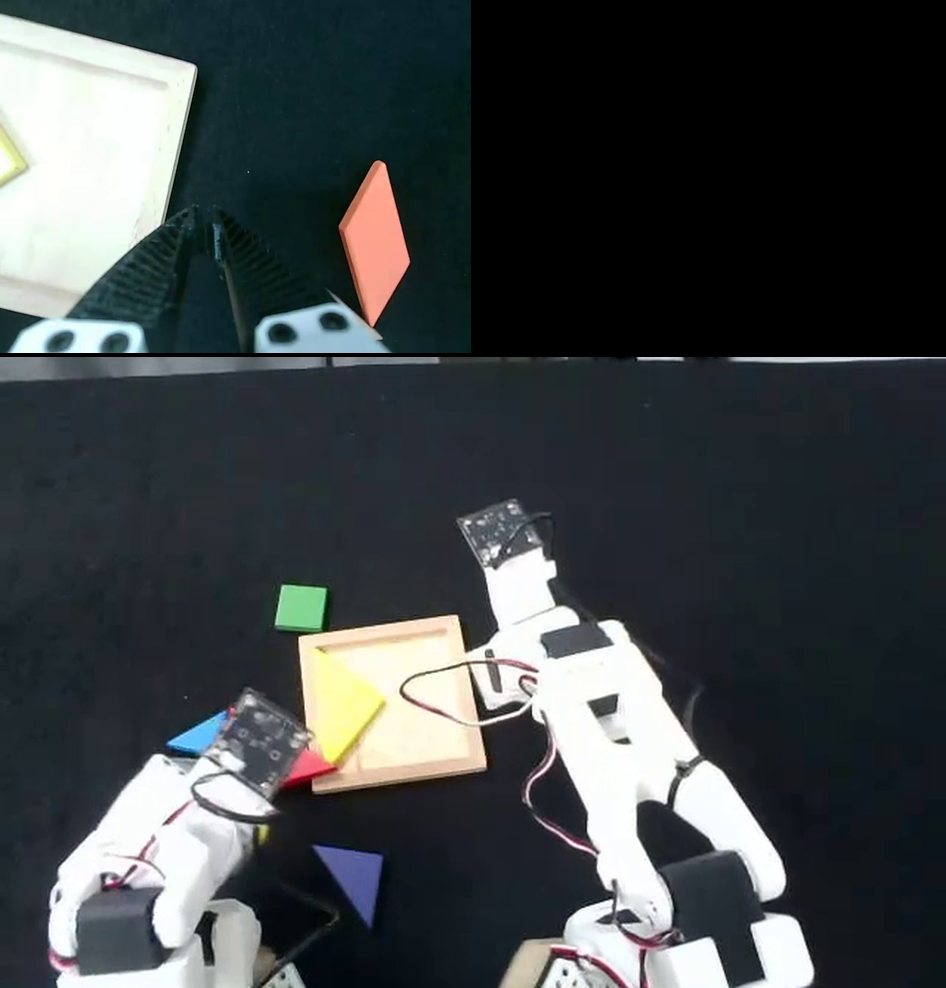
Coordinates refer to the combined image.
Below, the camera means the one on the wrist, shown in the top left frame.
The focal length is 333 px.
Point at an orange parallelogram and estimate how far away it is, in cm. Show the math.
Location: (375, 243)
Opposite edges: (345, 250), (403, 235)
Size in pixels = √((403 − 345)² + (250 − 235)²) = 60 px
Actual size ≈ 2.6 cm
Distance from the camera = focal length × actual size ÷ size in pixels = 333 × 2.6 ÷ 60 = 14.4 cm
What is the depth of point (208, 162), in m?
0.15
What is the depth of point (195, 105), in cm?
14.9
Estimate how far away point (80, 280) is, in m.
0.15
